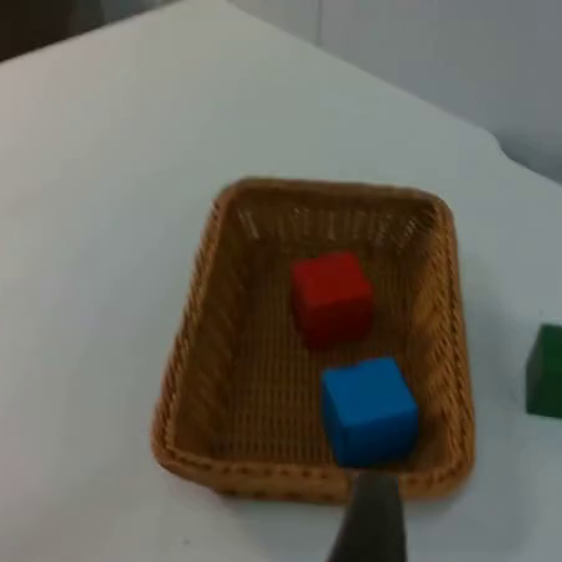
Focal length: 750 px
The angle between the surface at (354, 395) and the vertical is 87 degrees.
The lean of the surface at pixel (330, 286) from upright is 89 degrees.
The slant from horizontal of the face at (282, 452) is 4 degrees.
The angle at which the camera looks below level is 43 degrees.
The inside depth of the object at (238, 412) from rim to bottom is 5.7 cm.
